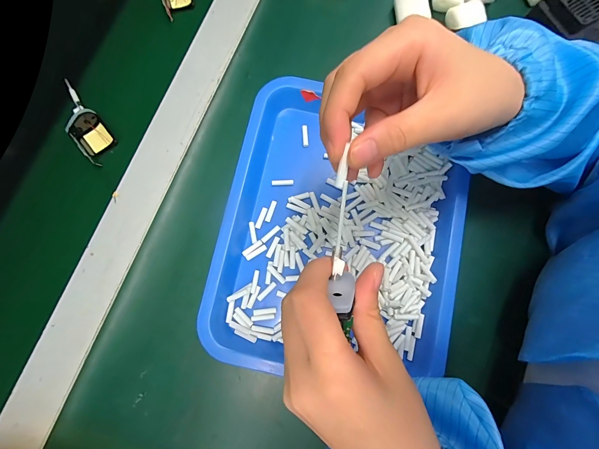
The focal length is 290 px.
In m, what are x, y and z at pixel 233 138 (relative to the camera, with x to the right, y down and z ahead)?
(-0.074, -0.096, 0.328)

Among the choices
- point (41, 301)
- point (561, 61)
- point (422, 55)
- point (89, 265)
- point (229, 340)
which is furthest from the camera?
point (41, 301)

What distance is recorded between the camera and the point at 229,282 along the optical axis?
29.2 centimetres

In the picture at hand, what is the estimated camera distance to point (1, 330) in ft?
2.748

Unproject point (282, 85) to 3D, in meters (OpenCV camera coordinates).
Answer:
(-0.018, -0.143, 0.302)

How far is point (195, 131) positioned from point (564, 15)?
16.02 inches

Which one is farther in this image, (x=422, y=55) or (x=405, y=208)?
(x=405, y=208)

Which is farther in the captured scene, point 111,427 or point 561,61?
point 111,427

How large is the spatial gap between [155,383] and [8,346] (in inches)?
34.35

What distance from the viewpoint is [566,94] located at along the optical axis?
0.188 m

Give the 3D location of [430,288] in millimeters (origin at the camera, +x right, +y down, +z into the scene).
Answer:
(125, 61, 281)

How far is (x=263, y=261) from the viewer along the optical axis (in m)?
0.295

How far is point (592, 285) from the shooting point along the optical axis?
0.205m

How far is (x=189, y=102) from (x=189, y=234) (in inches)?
5.81

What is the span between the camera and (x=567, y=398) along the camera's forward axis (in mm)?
198

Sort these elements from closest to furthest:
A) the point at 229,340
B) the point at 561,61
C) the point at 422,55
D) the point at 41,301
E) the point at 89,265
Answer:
the point at 422,55 < the point at 561,61 < the point at 229,340 < the point at 89,265 < the point at 41,301

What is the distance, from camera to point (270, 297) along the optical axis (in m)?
0.289

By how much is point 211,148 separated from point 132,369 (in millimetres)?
235

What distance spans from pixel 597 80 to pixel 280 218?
0.808ft

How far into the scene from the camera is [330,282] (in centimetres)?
15.9

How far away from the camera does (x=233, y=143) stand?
0.328m

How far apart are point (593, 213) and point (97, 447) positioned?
48.1 cm
